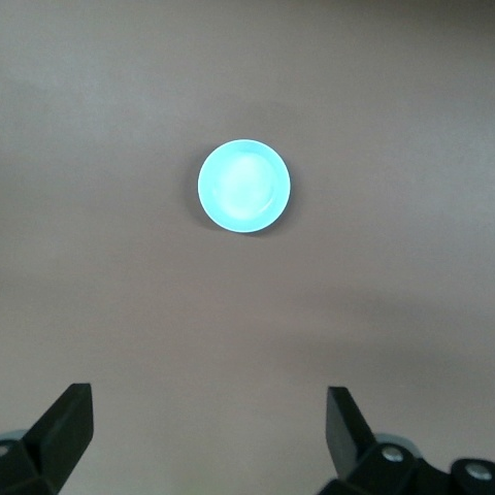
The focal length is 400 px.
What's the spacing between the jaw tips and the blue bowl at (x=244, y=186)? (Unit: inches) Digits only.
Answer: 16.6
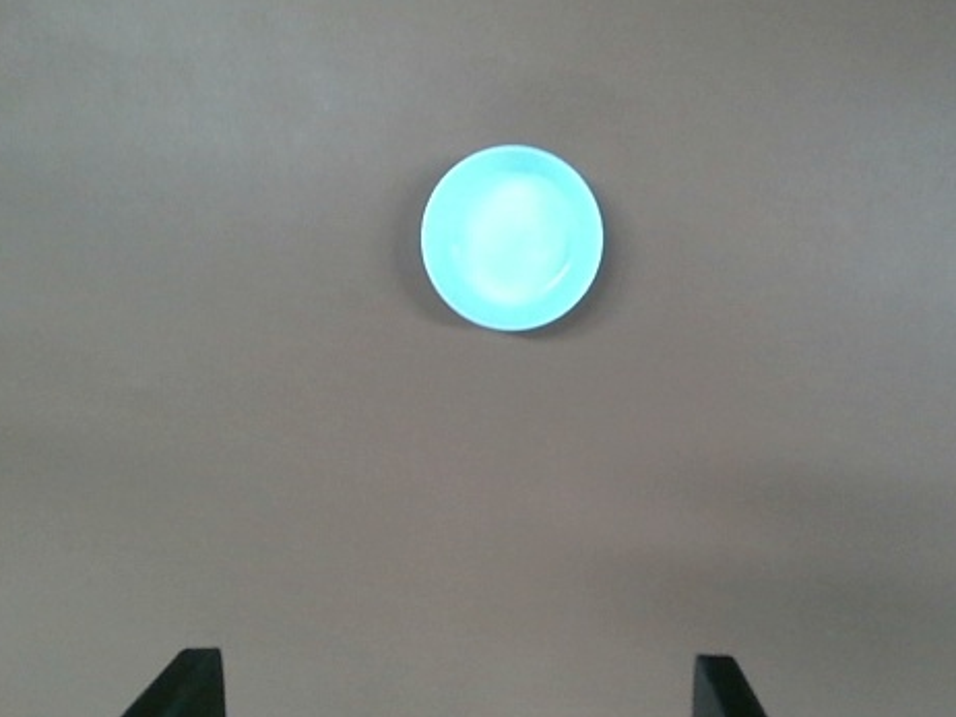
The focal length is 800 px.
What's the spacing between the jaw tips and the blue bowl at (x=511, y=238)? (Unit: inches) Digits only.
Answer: 17.1
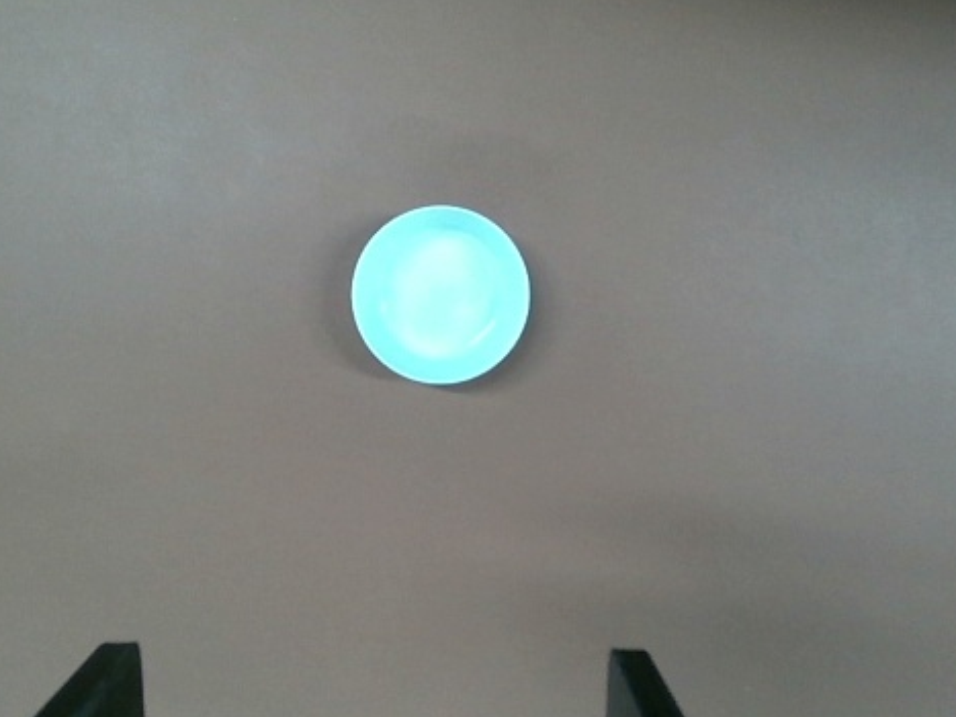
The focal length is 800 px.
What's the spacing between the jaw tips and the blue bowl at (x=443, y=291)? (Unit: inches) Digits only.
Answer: 16.8
